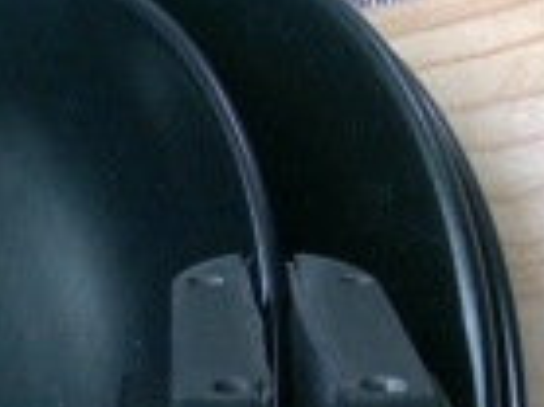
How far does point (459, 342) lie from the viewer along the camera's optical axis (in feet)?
0.309

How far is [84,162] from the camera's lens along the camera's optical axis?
16.8 cm

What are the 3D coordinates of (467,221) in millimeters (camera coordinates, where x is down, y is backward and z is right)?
(2, -98, 22)

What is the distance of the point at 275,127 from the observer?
0.435ft

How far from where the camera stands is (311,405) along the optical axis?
8.4 centimetres

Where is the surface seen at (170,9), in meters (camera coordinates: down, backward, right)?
(-0.037, -0.166, -0.020)

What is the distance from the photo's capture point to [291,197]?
0.125m

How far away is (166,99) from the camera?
145 mm

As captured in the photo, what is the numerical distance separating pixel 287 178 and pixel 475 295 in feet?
0.132

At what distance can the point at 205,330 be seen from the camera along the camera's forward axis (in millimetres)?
86

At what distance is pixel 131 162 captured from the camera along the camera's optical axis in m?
0.158

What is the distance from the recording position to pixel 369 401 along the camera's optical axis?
0.244 feet

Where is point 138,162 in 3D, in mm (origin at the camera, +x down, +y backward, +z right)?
(-7, -156, -25)
